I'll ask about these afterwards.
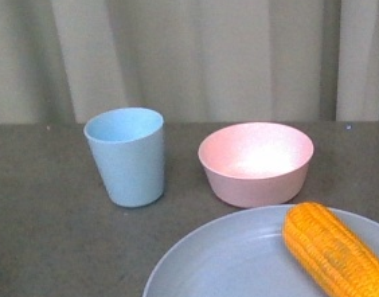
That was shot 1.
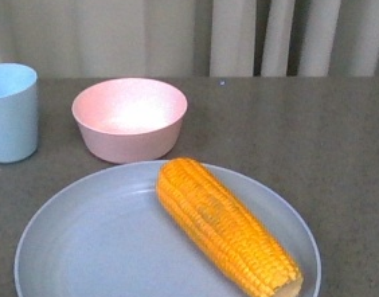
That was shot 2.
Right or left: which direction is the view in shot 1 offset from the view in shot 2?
left
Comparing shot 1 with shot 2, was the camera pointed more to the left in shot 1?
yes
